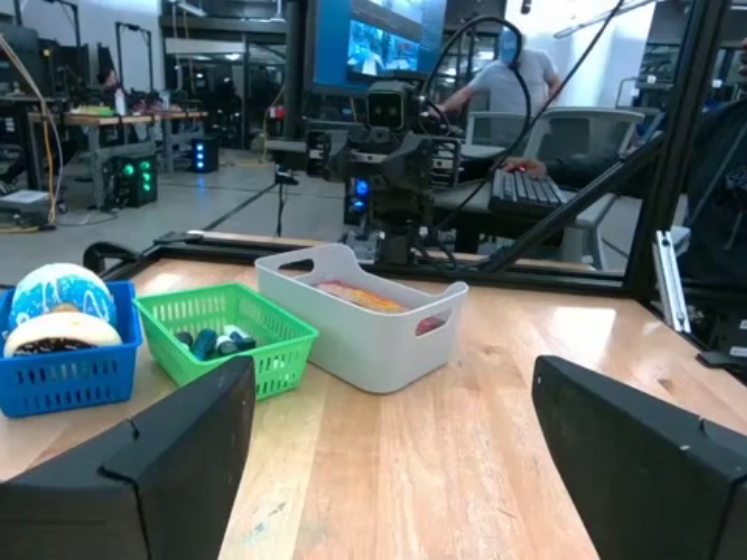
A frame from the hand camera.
Prompt: Compared with the jaws, is the green basket at (226, 304) on the left or the right? Answer in a sentence.
Response: With the gripper as reference, the green basket at (226, 304) sits to the left.

Prompt: Tell me whether the blue basket at (56, 381) is above or below the gripper axis in the wrist view, and how far. Measure in inches. Answer in a sentence.
Response: The up/down offset of the blue basket at (56, 381) from the tool axis, in the end effector's frame, is 5.6 inches down.

Prompt: Left/right offset of the blue basket at (56, 381) with respect to the end effector, in inches? Answer in a sentence.
Response: Relative to the jaws, the side-to-side position of the blue basket at (56, 381) is 9.1 inches left.

Prompt: How far should the end effector advance along its axis to be level with the blue basket at (56, 381), in inches? Answer in a sentence.
Response: The approach depth from the fingertips to the blue basket at (56, 381) is about 9.2 inches.

